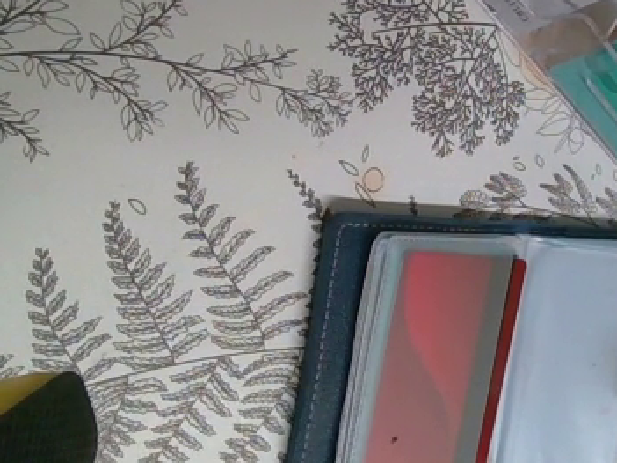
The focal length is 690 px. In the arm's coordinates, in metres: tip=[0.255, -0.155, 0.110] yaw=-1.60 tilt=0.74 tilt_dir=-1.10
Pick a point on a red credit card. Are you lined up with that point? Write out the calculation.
Red credit card: pixel (429, 439)
Going straight down, the gripper lands at: (173, 256)
Offset right in the image ≈ 0.072 m
Offset up in the image ≈ -0.071 m
Image right, in the arm's axes = (cos(yaw), sin(yaw)) = (cos(-1.60), sin(-1.60)) = (-0.029, -1.000)
Image up, in the arm's axes = (-sin(yaw), cos(yaw)) = (1.000, -0.029)
Move = offset right × image right + offset up × image up = 0.072 × (-0.029, -1.000) + (-0.071) × (1.000, -0.029) = (-0.073, -0.070) m
New position = tip + move = (0.255, -0.155) + (-0.073, -0.070) = (0.182, -0.225) m
Length of the move = √((-0.073)² + (-0.070)²) = 0.101 m
Lined up (within 0.02 m)? 0.101 ≥ 0.02, so no
